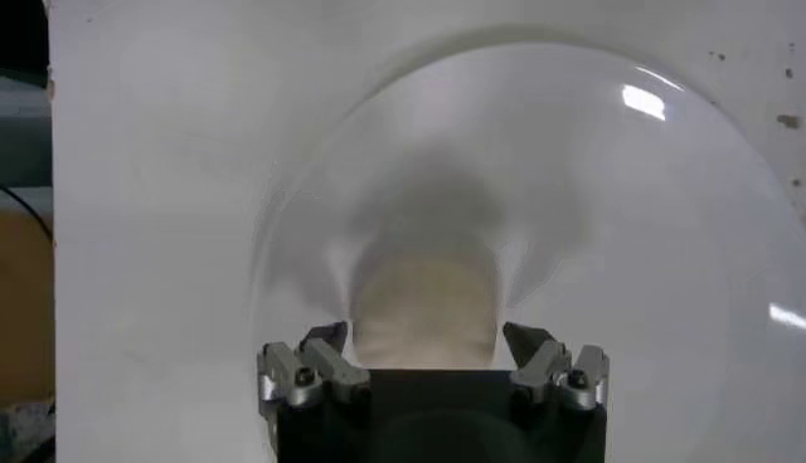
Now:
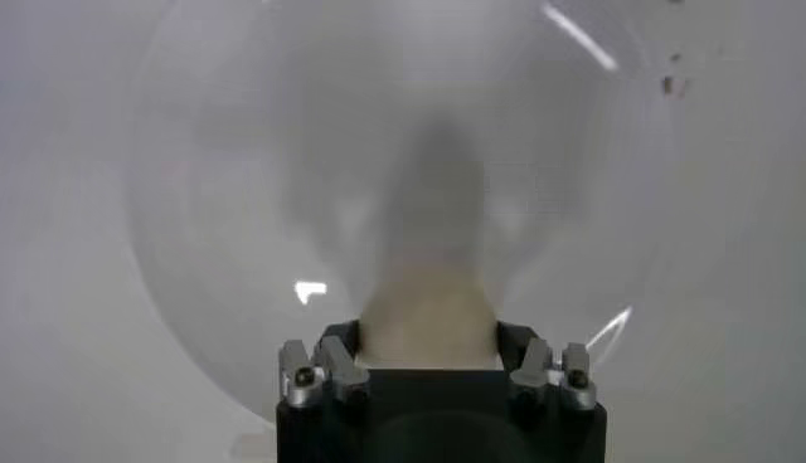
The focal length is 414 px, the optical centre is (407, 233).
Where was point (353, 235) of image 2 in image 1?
hidden
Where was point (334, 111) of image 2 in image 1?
[453, 253]
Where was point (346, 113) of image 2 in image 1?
[466, 255]
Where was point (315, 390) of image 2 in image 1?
on the gripper
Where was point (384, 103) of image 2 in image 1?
[504, 243]
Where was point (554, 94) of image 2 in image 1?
[677, 228]
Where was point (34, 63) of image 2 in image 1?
[154, 217]
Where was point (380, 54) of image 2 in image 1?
[499, 195]
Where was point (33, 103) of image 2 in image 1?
[151, 257]
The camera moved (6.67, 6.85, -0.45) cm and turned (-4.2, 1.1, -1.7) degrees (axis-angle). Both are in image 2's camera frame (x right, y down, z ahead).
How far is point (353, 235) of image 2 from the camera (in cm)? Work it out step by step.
Match in image 1: hidden, so can't triangulate
Depth ~ 25.8 cm
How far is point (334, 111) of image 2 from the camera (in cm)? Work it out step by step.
Match in image 1: (453, 253)
Lens distortion: small
Without the rotation = (453, 253) rotated by (4.2, -1.1, 1.7) degrees = (445, 224)
Parallax in y = 224 - 111 = 113 px
Pixels from centre = 224 - 233 = -9 px
Depth = (focal length * move down - pixels from centre * move ahead) / parallax = (414 * 6.85 - (-9) * (-0.45)) / 113 = (2835.9 - 4.05) / 113 = 2831.85 / 113 = 25.1 cm
